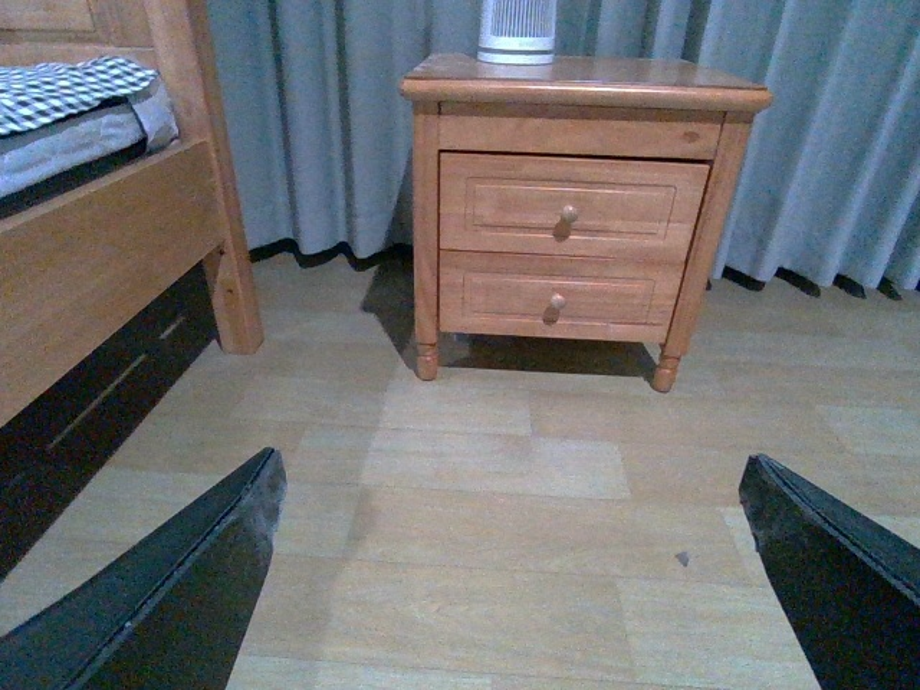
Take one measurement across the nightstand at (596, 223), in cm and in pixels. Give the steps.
Actual size: about 43.5 cm
Edge pixels: (414, 217), (720, 228)
Size in pixels = sqrt((720 - 414)^2 + (228 - 217)^2) = 306 px
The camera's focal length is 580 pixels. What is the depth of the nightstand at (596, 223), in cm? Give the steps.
Distance = focal length * actual size / size in pixels = 580 * 43.5 / 306 = 82.5 cm
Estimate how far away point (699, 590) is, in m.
0.65
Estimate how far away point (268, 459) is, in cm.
9.4
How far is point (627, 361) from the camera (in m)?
1.08
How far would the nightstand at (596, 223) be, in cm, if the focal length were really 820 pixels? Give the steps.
Distance = focal length * actual size / size in pixels = 820 * 43.5 / 306 = 116.6 cm
